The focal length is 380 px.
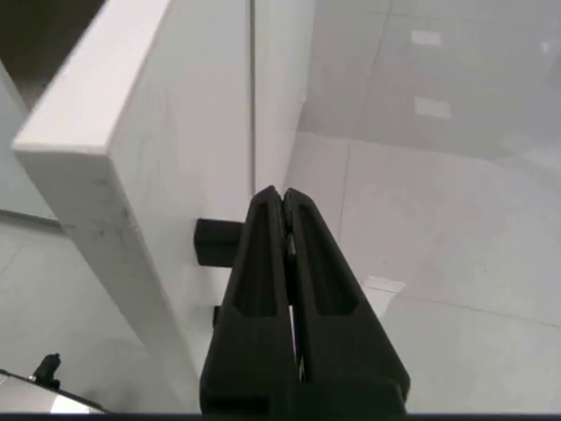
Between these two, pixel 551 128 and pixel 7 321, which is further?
pixel 551 128

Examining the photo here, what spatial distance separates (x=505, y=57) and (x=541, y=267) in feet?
1.658

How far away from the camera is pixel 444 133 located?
3.671 feet

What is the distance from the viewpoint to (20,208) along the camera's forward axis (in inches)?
32.67

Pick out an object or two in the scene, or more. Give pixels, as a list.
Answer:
- open door (153, 152)

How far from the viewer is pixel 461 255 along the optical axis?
2.991ft

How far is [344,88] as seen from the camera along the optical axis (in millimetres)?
1079

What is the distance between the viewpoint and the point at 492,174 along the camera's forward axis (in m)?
1.048

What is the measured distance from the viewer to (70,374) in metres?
0.744

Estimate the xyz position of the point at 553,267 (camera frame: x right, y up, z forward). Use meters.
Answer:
(0.623, -0.130, 0.897)

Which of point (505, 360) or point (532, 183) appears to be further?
point (532, 183)

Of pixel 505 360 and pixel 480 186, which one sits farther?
pixel 480 186

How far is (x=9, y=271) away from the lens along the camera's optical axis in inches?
34.26

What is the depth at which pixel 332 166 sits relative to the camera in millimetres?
1070

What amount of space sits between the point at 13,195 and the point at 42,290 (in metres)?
0.230

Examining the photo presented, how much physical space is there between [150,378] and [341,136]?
82.6 cm

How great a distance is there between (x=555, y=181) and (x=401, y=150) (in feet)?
1.306

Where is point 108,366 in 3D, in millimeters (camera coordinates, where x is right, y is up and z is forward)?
(-358, -325, 753)
